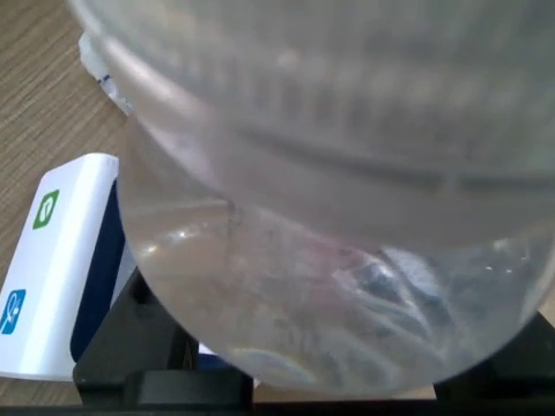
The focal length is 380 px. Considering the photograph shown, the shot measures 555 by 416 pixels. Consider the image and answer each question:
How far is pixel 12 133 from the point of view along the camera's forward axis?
17.8 cm

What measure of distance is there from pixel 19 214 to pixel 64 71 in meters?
0.083

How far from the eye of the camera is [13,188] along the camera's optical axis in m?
0.175

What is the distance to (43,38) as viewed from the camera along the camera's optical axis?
0.197 m

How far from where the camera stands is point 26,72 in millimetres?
188

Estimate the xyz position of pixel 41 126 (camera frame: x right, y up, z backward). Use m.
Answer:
(-0.121, 0.042, -0.188)

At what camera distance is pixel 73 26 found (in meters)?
0.213

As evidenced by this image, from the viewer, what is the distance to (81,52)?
8.35 inches

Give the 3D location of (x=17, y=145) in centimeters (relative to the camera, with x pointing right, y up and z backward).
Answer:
(-12.7, 3.1, -17.9)

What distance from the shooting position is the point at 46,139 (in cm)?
18.9

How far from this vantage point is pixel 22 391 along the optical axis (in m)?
0.162

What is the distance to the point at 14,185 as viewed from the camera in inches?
6.90

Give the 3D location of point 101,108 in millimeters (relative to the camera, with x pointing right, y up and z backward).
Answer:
(-102, 58, -214)
